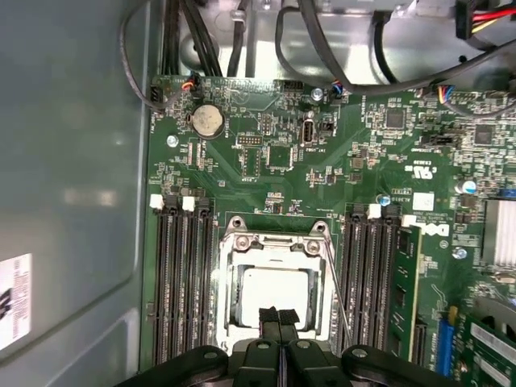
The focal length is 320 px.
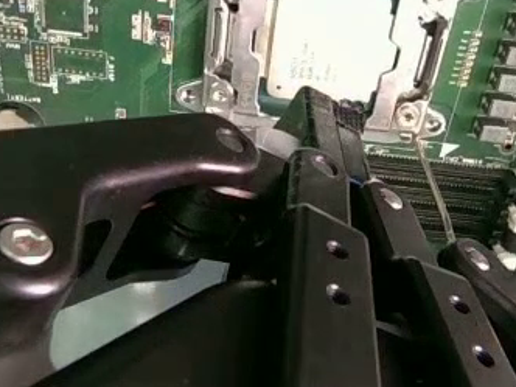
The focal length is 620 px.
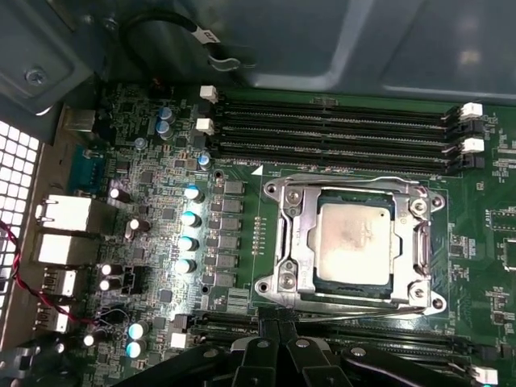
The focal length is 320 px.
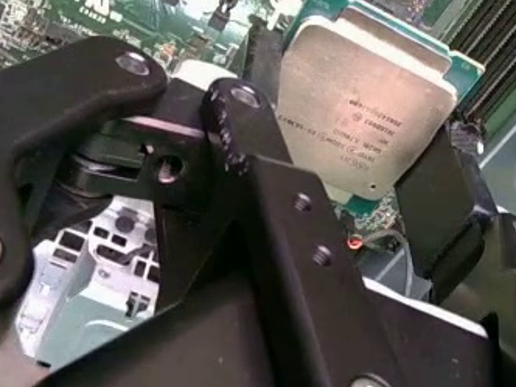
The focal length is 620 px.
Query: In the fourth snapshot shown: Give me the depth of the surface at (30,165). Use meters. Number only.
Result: 0.084
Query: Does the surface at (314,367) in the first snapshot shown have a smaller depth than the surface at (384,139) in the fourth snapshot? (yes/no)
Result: Yes
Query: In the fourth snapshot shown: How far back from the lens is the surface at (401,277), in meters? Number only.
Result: 0.313
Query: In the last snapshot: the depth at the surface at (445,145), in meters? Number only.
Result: 0.143
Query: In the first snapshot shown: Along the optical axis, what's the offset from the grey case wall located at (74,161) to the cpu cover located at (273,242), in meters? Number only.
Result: 0.069
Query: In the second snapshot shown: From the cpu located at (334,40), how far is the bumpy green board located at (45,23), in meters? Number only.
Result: 0.103
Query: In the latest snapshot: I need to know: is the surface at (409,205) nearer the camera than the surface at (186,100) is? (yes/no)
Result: No
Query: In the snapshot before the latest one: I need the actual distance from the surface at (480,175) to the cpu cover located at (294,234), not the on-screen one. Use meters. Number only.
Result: 0.115
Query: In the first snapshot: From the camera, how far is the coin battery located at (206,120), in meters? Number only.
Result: 0.207
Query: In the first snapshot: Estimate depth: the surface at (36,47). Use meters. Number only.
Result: 0.115
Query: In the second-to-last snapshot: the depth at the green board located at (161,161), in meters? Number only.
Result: 0.192
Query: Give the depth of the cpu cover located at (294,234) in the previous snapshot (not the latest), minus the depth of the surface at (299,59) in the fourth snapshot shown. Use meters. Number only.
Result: 0.039
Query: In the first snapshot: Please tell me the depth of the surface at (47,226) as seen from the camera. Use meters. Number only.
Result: 0.125
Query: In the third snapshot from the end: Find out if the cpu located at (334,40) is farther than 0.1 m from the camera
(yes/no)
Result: Yes
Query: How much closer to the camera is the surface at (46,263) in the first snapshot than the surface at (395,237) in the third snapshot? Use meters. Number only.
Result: 0.046
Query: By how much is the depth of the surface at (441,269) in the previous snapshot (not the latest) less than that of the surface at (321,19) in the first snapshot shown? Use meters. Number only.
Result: 0.047
